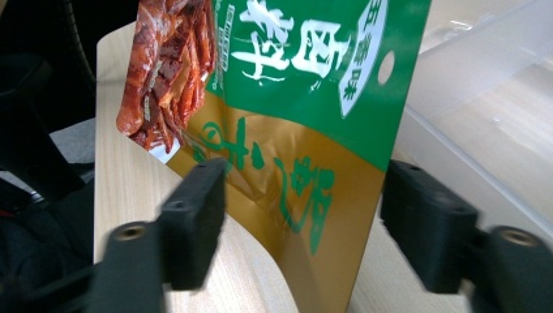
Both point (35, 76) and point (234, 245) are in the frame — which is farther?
point (35, 76)

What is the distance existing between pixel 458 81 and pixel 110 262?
0.686 ft

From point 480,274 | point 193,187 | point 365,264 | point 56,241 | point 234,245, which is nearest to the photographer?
point 480,274

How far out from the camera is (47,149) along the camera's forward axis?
0.42 meters

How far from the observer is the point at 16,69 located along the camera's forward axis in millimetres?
345

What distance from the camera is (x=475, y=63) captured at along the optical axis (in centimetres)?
17.5

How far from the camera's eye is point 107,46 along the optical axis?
16.67 inches

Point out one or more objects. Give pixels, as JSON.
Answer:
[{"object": "pouch", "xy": [294, 84]}]

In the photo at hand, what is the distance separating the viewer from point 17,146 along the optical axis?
0.39 meters

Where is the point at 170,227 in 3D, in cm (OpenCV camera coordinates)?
(-2.6, 1.7, 6.9)

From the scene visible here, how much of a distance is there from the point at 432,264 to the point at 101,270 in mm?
75

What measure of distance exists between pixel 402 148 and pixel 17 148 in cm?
48.5

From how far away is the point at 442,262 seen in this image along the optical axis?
0.07m

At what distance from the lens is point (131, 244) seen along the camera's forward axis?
0.205ft

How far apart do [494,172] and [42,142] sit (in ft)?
1.74

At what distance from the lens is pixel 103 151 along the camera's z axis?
0.27 meters

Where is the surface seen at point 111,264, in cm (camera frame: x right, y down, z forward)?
(-3.3, 2.2, 5.7)

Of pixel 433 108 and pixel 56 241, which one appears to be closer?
pixel 433 108
